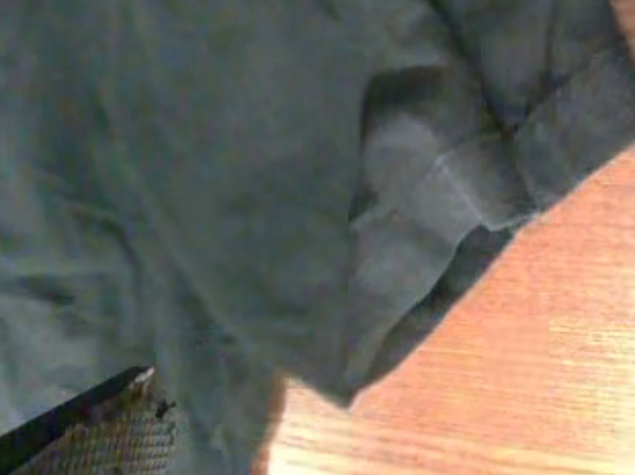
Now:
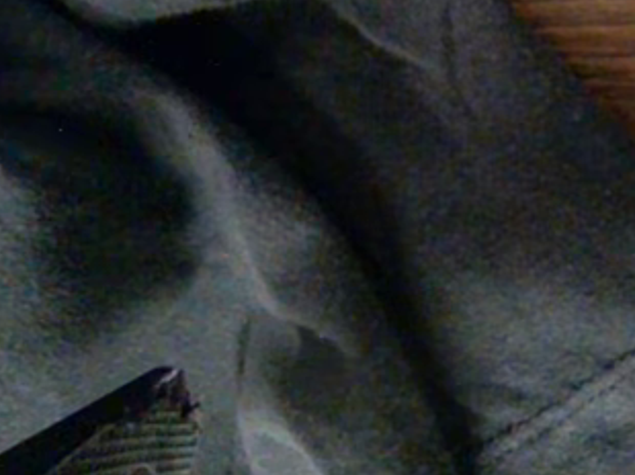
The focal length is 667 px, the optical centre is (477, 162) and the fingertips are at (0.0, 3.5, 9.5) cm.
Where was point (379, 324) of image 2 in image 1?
[456, 52]
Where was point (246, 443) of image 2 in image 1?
[370, 160]
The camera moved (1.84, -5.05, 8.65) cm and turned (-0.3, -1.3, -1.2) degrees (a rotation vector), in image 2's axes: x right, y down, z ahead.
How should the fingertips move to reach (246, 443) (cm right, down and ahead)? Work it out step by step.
In image 1: (370, 160)
Lens distortion: small
Corrected for the turn = (370, 160) rotated by (0.3, 1.3, 1.2) degrees = (386, 154)
Disparity in y = 154 - 443 = -289 px
Pixels from centre = 154 - 162 = -8 px
Depth = (focal length · move down - pixels from centre · move ahead) / disparity = (667 · (-5.05) - (-8) · 8.65) / (-289) = (-3368.35 - (-69.2)) / (-289) = -3299.15 / (-289) = 11.4 cm
Right of the camera = (x - centre x) · depth / focal length = (246 - 477) · 11.4 / 667 = -3.9 cm
Down from the camera = (y - centre y) · depth / focal length = (443 - 162) · 11.4 / 667 = 4.8 cm
Offset = (right, down, depth) - fingertips = (-3.9, 4.8, 11.4) - (0.0, 3.5, 9.5) = (-3.9, 1.3, 1.9) cm
Would closing now pinch that exact spot? no
